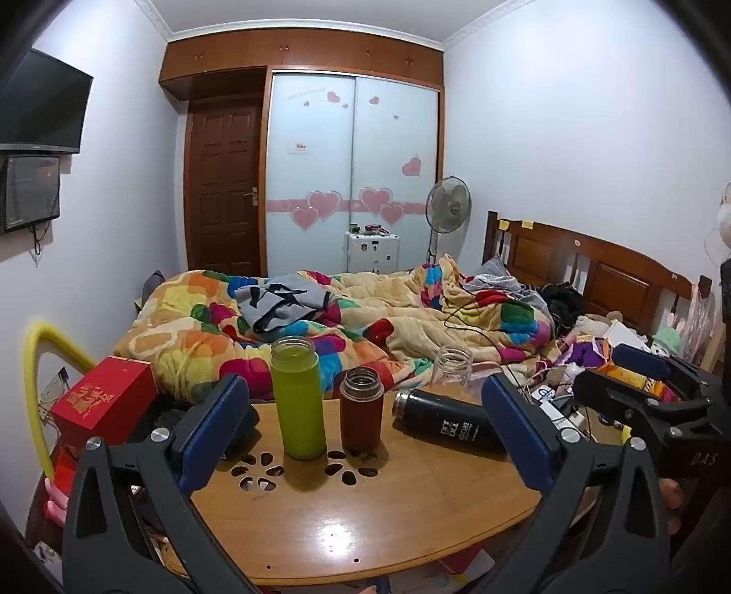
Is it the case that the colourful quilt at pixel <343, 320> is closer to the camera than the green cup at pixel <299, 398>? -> No
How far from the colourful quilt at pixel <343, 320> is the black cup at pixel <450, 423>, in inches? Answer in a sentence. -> Measured in 3D, the distance from the black cup at pixel <450, 423> to the colourful quilt at pixel <343, 320> is 24.3 in.
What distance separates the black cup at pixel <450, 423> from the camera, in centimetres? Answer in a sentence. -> From the viewpoint of this photo, the black cup at pixel <450, 423> is 38.0 cm away.
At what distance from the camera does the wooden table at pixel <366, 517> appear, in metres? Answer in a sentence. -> The wooden table at pixel <366, 517> has a depth from the camera of 0.266 m.
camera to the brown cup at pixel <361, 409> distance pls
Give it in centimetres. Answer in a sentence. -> Relative to the camera, the brown cup at pixel <361, 409> sits at a depth of 34.7 cm.
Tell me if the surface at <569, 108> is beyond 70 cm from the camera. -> Yes
